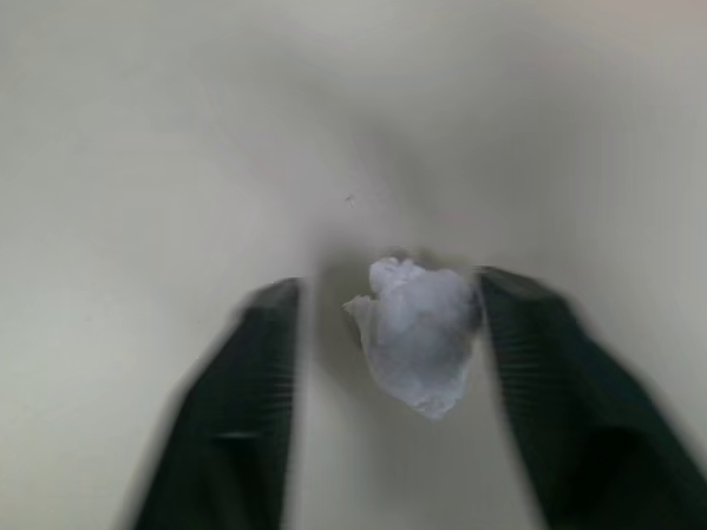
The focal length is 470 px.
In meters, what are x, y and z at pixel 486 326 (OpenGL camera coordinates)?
(0.026, -0.012, -0.093)

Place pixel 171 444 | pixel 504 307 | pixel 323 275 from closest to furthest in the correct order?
pixel 171 444 < pixel 504 307 < pixel 323 275

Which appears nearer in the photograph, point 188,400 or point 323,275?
point 188,400

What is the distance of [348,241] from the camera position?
11.8 cm

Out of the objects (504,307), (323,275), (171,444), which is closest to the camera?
(171,444)

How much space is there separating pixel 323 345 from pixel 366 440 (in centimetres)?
2.3

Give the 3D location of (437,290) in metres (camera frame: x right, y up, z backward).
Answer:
(0.017, -0.005, -0.098)

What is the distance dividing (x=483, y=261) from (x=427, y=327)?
0.102 ft

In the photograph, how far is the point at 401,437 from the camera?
0.10 meters

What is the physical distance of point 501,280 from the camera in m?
0.09

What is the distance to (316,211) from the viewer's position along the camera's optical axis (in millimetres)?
120

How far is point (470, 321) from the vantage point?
0.321 feet

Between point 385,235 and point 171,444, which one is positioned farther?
point 385,235

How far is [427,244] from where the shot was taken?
118 mm

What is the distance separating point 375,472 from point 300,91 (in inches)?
3.85

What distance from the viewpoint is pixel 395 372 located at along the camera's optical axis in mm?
95

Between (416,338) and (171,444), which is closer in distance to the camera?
(171,444)

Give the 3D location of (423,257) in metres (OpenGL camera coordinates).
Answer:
(0.017, 0.002, -0.117)

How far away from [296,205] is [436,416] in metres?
0.06

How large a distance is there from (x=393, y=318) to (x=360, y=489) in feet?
0.13

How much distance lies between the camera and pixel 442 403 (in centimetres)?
9.7

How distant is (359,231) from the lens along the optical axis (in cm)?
11.9
